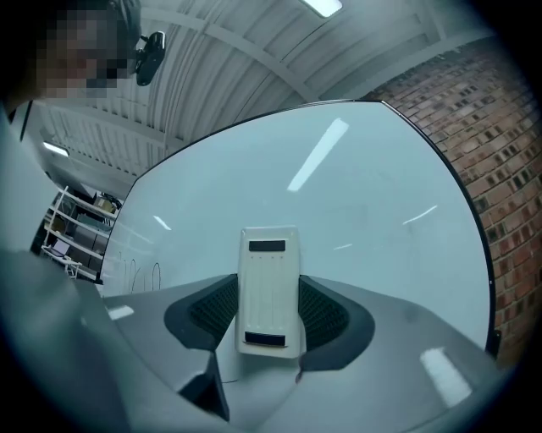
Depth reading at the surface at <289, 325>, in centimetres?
7.9 cm
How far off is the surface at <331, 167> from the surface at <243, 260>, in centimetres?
15.4 cm
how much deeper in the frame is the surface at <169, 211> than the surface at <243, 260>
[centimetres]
12.6 cm
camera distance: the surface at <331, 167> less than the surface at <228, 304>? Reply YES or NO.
NO
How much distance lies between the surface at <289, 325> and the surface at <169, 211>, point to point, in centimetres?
28.1 cm
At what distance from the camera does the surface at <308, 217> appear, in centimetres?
13.4 cm
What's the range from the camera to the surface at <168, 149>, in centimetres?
137.2 cm
